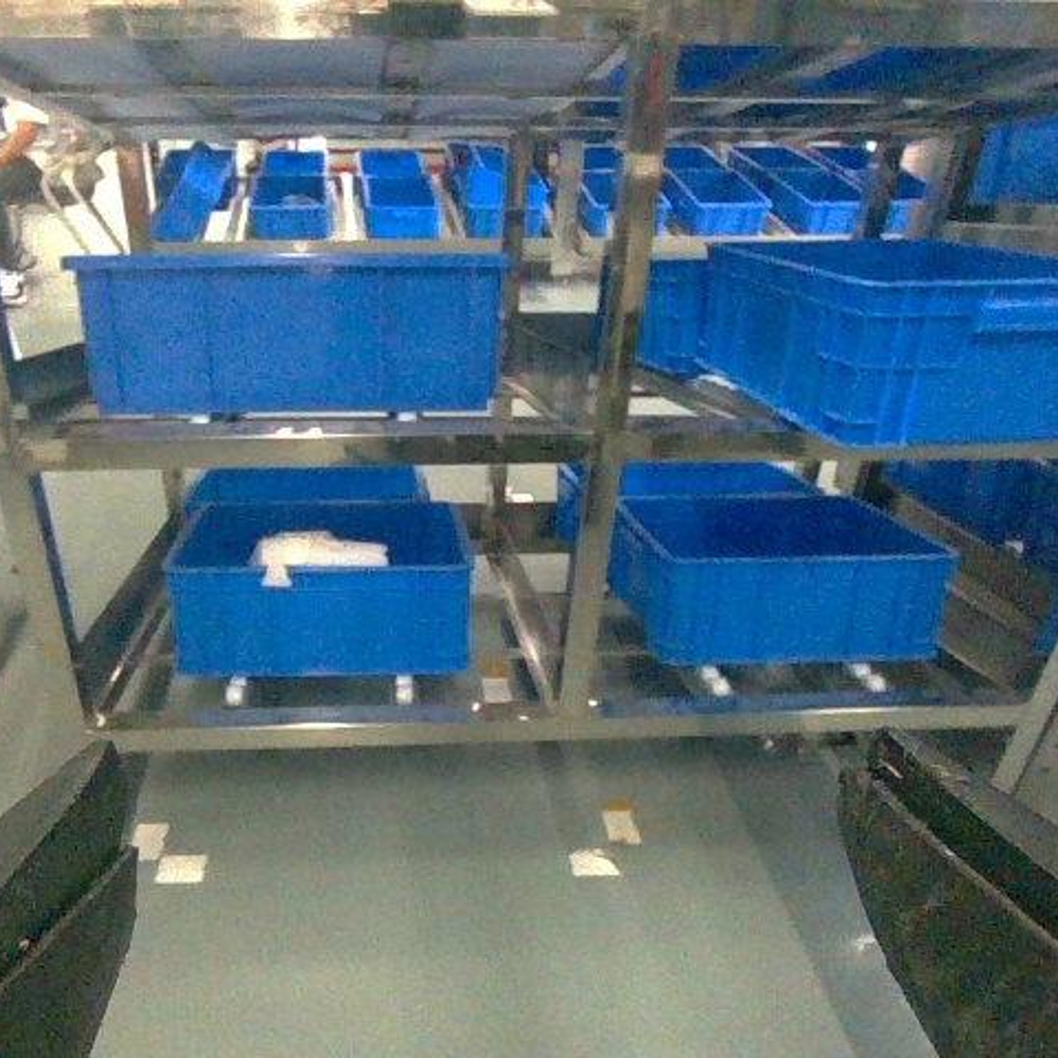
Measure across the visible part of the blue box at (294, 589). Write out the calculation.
Physical size ≈ 40.1 cm
Edges: (170, 589), (468, 589)
Size in the image = 468 − 170 = 298 px
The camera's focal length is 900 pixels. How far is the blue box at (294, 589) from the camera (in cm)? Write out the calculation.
Depth = focal length × physical size ÷ size in the image = 900 × 40.1 ÷ 298 = 121.1 cm
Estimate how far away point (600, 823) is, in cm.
138.2
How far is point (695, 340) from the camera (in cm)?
127.4
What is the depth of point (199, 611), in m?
1.221
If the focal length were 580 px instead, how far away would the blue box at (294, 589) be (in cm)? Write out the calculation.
Depth = focal length × physical size ÷ size in the image = 580 × 40.1 ÷ 298 = 78.0 cm
